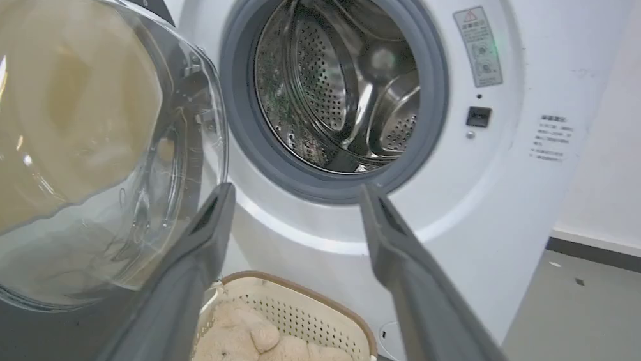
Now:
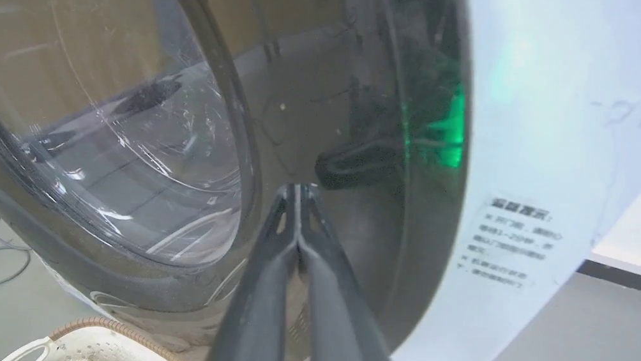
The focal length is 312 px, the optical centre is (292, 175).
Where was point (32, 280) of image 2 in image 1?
hidden
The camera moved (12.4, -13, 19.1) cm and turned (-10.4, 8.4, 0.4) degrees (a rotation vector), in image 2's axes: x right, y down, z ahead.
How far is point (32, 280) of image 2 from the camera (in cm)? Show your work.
In image 1: hidden, so can't triangulate
Depth by eye ≈ 62.4 cm
